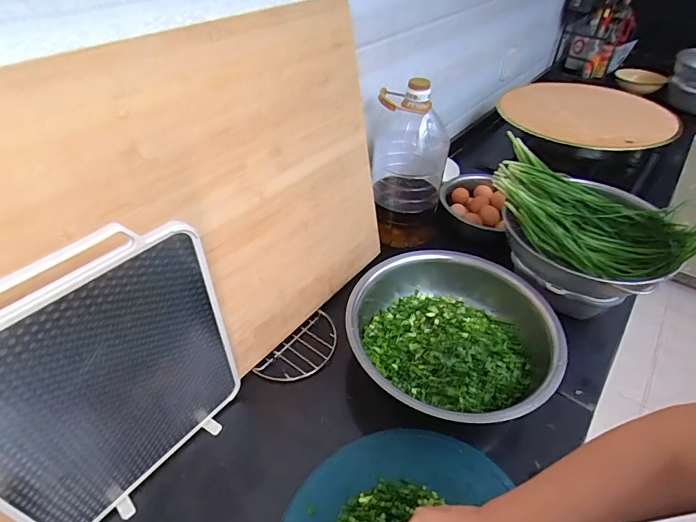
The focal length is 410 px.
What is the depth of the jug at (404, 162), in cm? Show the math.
Edge pixels: (418, 77), (399, 248)
Physical span ≈ 37.1 cm
Apparent span = √((418 - 399)² + (248 - 77)²) = 172 px
Depth = focal length × physical span / apparent span = 410 × 37.1 / 172 = 88.4 cm
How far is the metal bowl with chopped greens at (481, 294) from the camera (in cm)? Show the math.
Edge pixels: (346, 335), (565, 335)
Physical span ≈ 38.1 cm
Apparent span = 565 - 346 = 219 px
Depth = focal length × physical span / apparent span = 410 × 38.1 / 219 = 71.3 cm
